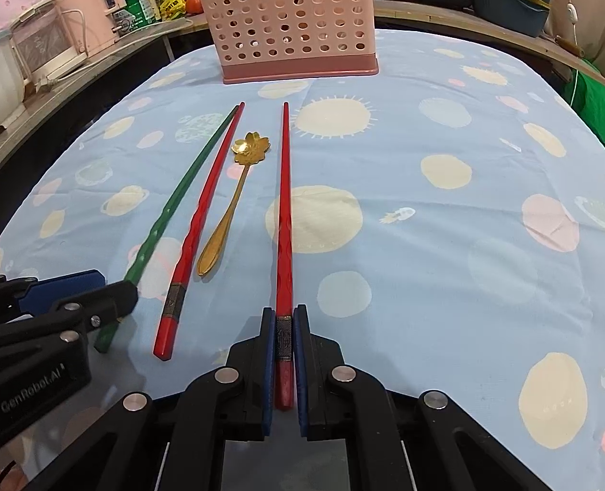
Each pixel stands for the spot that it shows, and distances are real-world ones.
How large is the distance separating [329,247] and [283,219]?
3.0 centimetres

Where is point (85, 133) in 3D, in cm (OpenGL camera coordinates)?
(-29.8, 15.6, -30.9)

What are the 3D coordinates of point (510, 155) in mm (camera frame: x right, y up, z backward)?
(157, 67, -175)

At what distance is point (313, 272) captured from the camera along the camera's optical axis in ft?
0.465

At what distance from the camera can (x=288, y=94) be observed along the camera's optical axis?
26.1 centimetres

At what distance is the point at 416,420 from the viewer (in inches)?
2.42

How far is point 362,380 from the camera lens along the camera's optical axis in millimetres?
72

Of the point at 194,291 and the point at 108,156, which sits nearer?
the point at 194,291

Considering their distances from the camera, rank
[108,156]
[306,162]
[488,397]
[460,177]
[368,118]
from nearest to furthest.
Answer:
1. [488,397]
2. [460,177]
3. [306,162]
4. [368,118]
5. [108,156]

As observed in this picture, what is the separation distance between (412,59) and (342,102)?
0.165 meters

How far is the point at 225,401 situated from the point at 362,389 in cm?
3.5

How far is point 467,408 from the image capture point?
9.3cm

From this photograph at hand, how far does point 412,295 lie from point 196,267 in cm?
10.9

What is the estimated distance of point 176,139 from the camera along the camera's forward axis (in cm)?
24.1

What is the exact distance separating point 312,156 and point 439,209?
0.298 ft

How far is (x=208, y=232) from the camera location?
166 millimetres

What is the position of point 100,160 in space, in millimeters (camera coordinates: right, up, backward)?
(-209, 90, -249)

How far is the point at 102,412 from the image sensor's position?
0.342 feet

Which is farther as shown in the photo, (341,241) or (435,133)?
(435,133)

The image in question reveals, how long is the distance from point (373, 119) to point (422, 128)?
0.040m

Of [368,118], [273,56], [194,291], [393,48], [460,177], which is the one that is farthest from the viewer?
[393,48]

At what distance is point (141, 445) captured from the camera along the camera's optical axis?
0.155ft

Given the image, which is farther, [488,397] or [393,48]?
[393,48]
